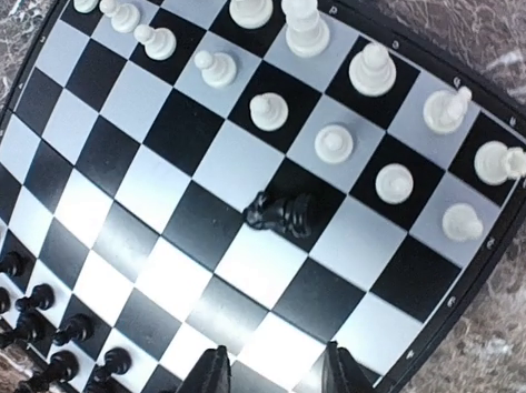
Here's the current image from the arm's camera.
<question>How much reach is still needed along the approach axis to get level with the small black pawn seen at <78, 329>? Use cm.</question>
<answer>To be level with the small black pawn seen at <78, 329>, the gripper must still advance 6.3 centimetres.</answer>
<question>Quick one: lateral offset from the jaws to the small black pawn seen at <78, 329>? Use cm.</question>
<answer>The left/right displacement of the small black pawn seen at <78, 329> relative to the tool tip is 10.9 centimetres left.</answer>
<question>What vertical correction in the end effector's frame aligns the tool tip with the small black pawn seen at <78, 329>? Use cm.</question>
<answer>The up/down offset of the small black pawn seen at <78, 329> from the tool axis, in the end effector's frame, is 7.0 centimetres down.</answer>
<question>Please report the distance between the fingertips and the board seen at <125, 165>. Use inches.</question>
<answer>Distance from the claw tips to the board seen at <125, 165> is estimated at 5.0 inches.</answer>
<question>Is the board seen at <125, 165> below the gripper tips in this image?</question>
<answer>No.</answer>
